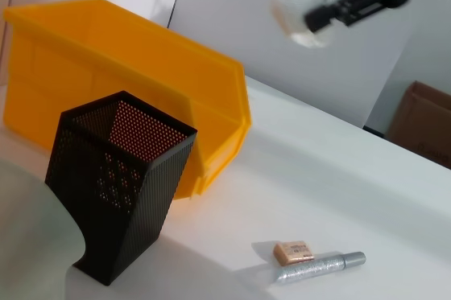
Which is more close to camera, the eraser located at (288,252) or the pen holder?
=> The pen holder.
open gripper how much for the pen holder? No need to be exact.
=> 10 centimetres.
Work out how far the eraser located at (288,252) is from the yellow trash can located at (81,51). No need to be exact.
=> 25 centimetres.
